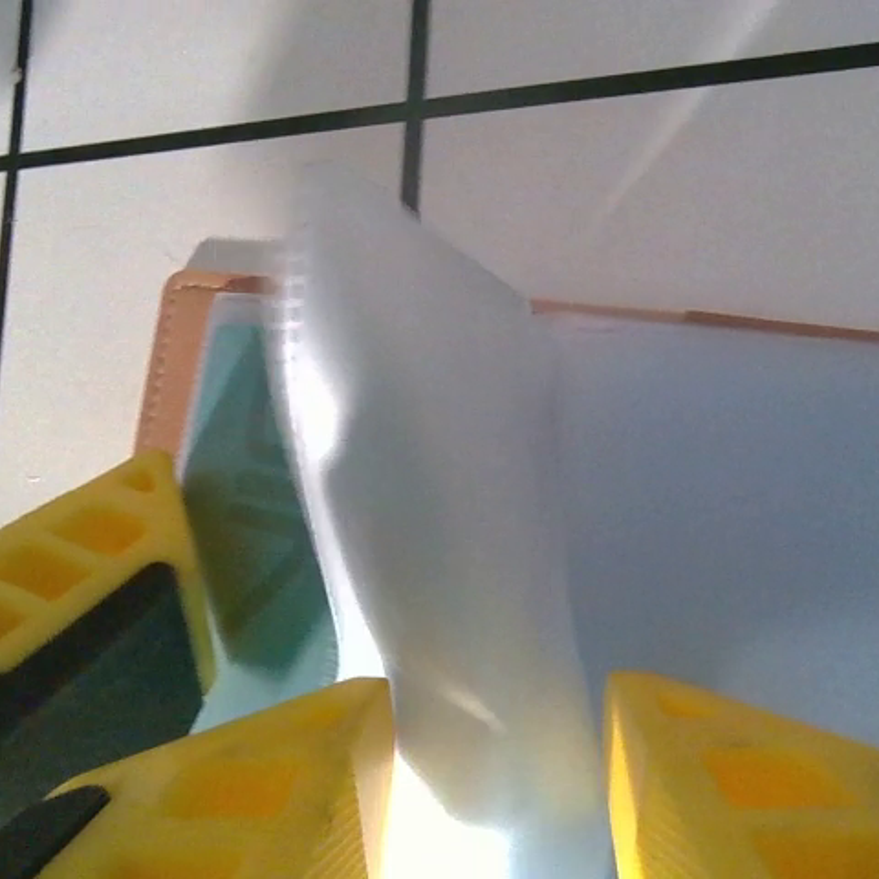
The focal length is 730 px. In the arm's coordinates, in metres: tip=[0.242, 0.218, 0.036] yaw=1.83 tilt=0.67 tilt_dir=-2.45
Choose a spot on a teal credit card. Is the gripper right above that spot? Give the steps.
Teal credit card: pixel (270, 605)
Spot straight below the gripper: (528, 689)
Gap right in the image: about -0.047 m
Gap up in the image: about 0.011 m
Image right, in the arm's axes = (cos(yaw), sin(yaw)) = (cos(1.83), sin(1.83)) = (-0.256, 0.967)
Image up, in the arm's axes = (-sin(yaw), cos(yaw)) = (-0.967, -0.256)
Move = gap right * image right + gap up * image up = -0.047 * (-0.256, 0.967) + 0.011 * (-0.967, -0.256) = (0.001, -0.048) m
Goal = tip + move = (0.242, 0.218) + (0.001, -0.048) = (0.243, 0.170) m
Length of the move = sqrt(0.001^2 + (-0.048)^2) = 0.048 m
Lined up (within 0.02 m)? 0.048 >= 0.02, so no
